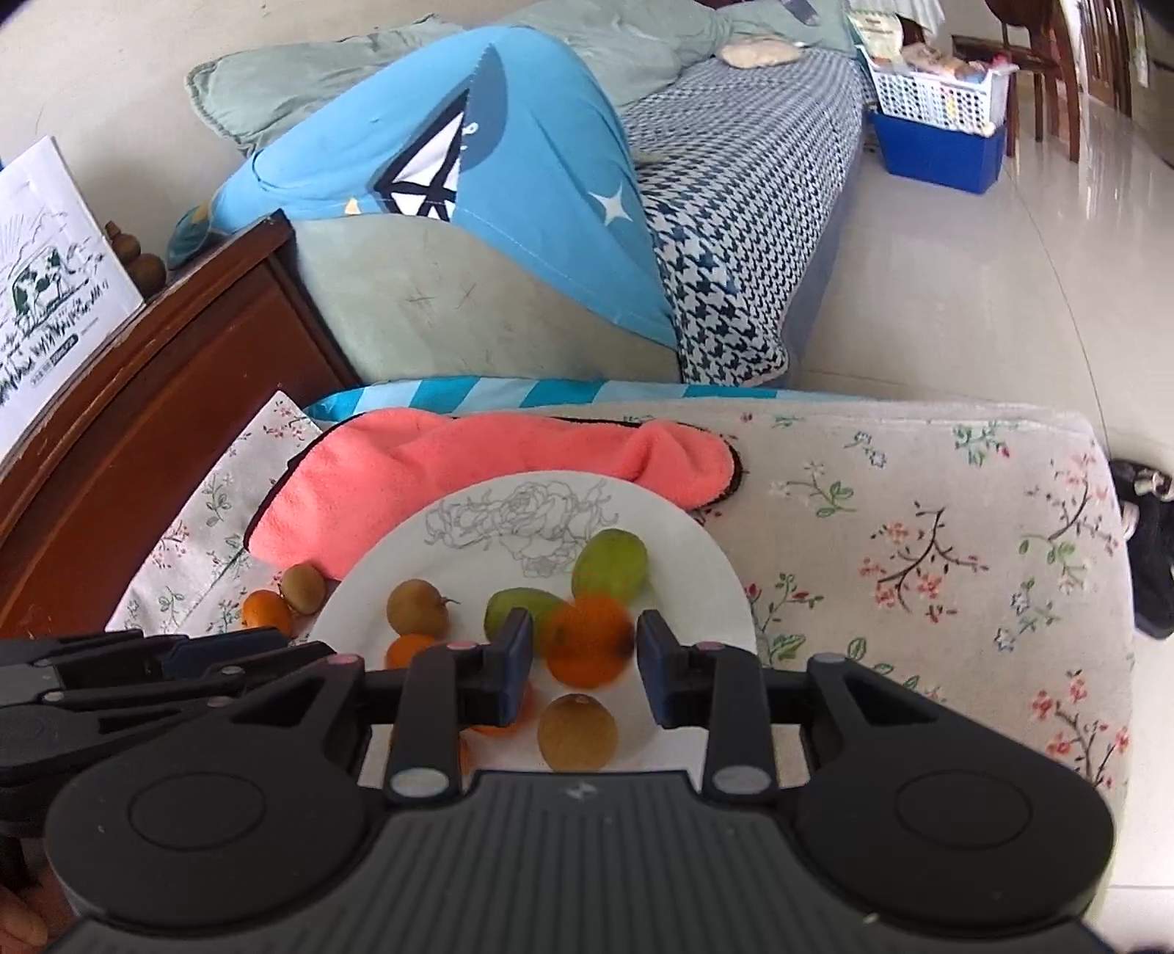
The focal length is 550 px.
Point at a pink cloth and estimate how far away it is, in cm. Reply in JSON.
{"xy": [373, 472], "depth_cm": 30.5}
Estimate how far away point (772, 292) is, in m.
0.517
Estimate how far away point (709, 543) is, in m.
0.215
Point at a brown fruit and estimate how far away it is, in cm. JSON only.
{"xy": [577, 730], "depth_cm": 16.6}
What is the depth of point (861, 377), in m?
0.731
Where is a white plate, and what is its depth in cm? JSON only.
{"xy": [507, 531], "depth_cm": 26.2}
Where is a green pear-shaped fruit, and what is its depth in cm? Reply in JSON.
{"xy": [613, 561], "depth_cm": 20.8}
